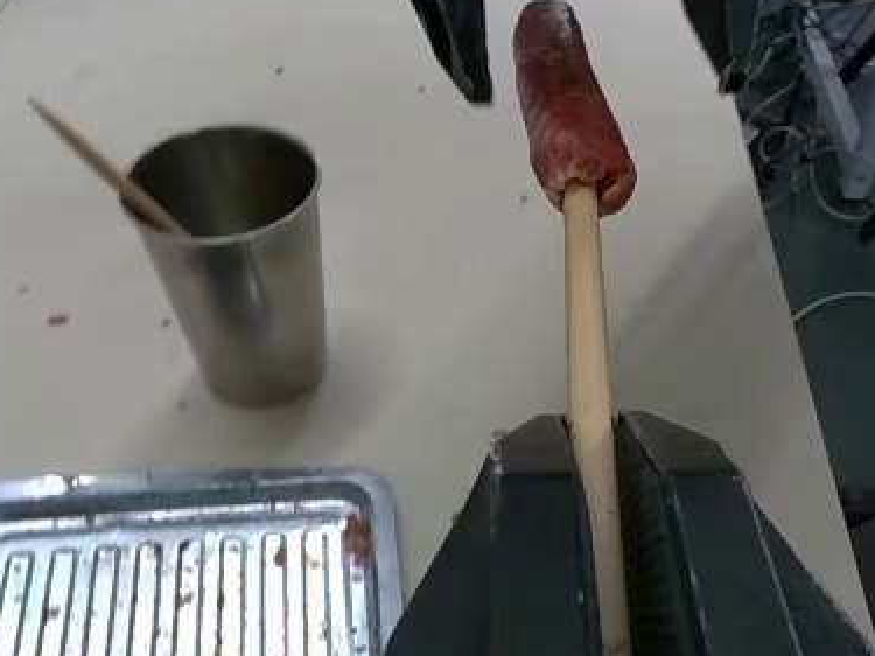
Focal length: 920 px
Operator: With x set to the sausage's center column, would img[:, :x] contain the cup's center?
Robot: Yes.
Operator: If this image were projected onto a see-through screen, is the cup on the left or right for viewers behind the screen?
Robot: Right.
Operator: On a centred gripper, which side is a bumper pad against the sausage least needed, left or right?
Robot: Left.
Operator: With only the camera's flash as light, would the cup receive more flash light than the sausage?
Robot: No.
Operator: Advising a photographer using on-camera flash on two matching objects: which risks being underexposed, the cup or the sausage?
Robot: The cup.
